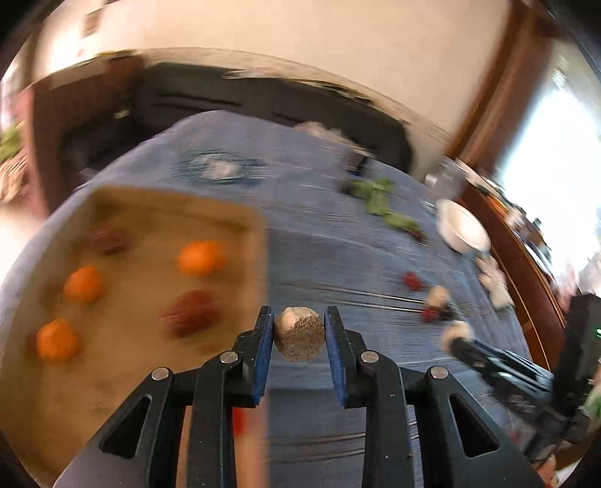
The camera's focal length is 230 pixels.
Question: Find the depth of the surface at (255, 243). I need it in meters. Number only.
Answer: 0.210

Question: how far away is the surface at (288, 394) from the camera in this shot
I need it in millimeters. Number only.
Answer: 158

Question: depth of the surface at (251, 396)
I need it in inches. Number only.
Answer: 2.5

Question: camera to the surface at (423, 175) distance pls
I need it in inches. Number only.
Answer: 58.3

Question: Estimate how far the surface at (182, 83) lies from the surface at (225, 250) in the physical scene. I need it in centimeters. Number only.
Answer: 139.4

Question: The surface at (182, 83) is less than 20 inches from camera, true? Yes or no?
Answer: No.

